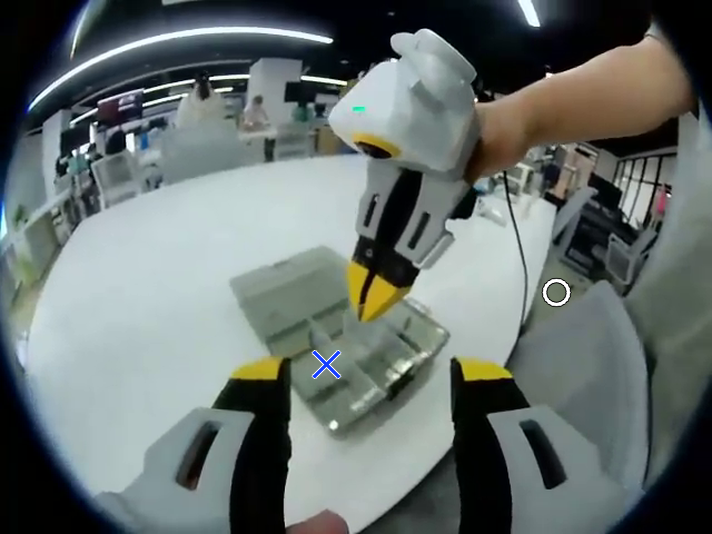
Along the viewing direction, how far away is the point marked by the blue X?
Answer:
The point marked by the blue X lies at roughly 24.4 centimetres from the camera.
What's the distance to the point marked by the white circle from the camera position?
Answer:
From the lens, the point marked by the white circle is about 165.6 centimetres away.
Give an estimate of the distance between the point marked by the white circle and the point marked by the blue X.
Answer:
The direct distance between the point marked by the white circle and the point marked by the blue X works out to 230.4 centimetres.
